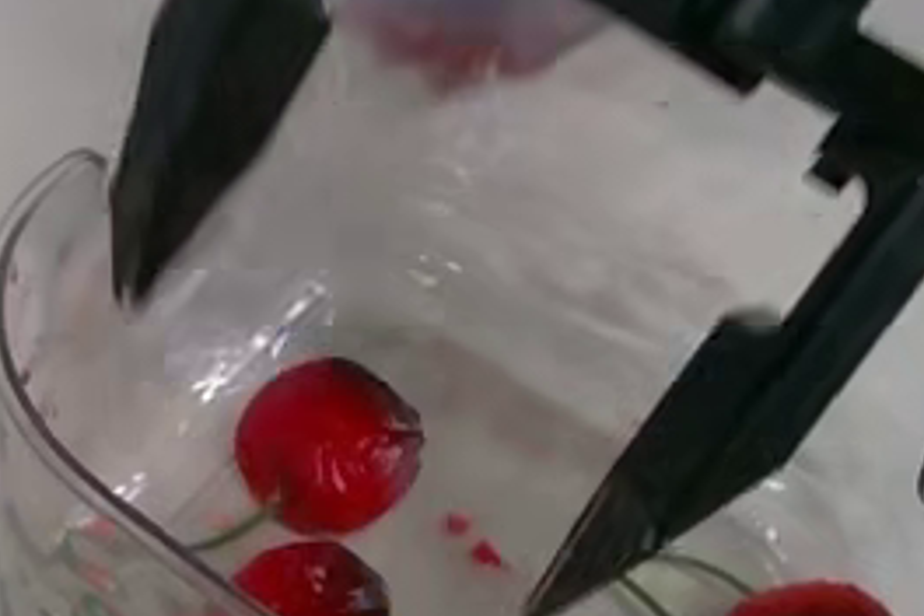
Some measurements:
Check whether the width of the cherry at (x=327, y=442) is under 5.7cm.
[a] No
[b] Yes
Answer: b
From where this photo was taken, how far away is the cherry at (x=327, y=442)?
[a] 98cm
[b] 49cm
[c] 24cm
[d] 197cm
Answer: c
